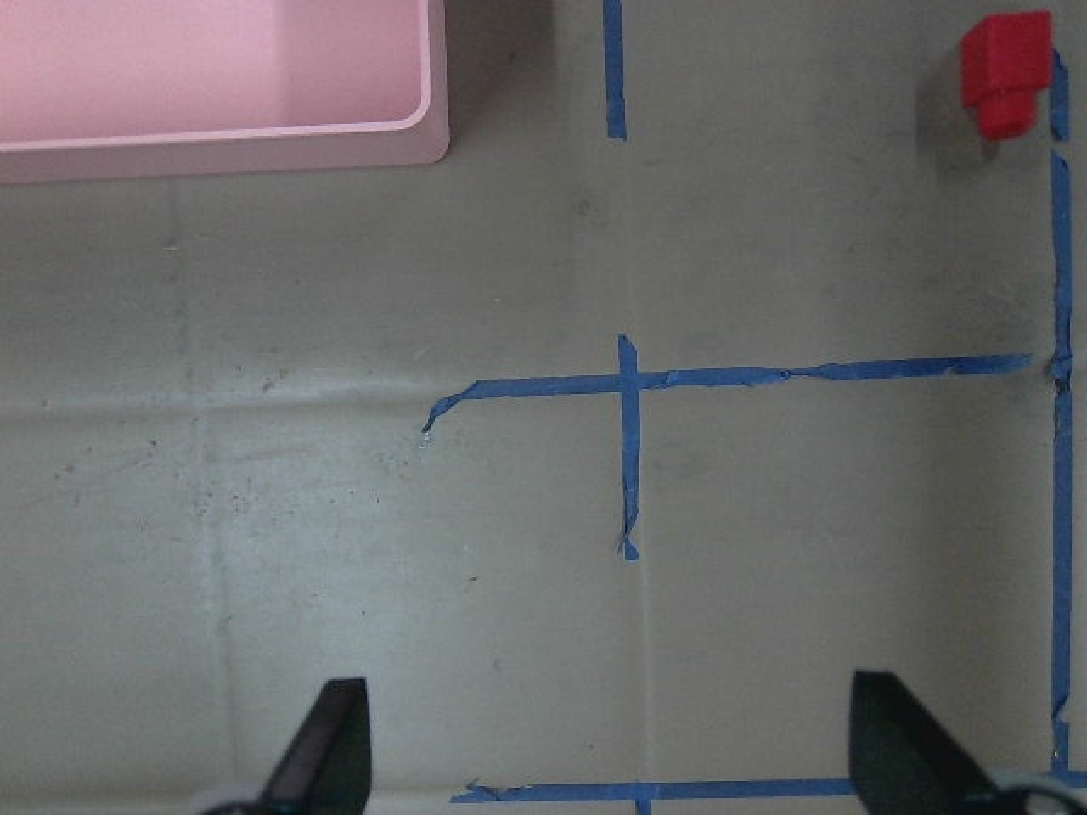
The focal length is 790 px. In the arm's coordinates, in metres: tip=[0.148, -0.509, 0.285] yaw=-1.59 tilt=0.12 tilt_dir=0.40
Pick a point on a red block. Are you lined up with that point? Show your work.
Red block: at (1006, 70)
Spot straight below the gripper: (594, 505)
Gap right in the image ≈ 0.211 m
Gap up in the image ≈ 0.222 m
Image right, in the arm's axes = (cos(yaw), sin(yaw)) = (cos(-1.59), sin(-1.59)) = (-0.019, -1.000)
Image up, in the arm's axes = (-sin(yaw), cos(yaw)) = (1.000, -0.019)
Move = gap right × image right + gap up × image up = 0.211 × (-0.019, -1.000) + 0.222 × (1.000, -0.019) = (0.218, -0.215) m
Goal = tip + move = (0.148, -0.509) + (0.218, -0.215) = (0.366, -0.724) m
Distance to move = √(0.218² + (-0.215)²) = 0.306 m
Lined up (within 0.02 m)? 0.306 ≥ 0.02, so no
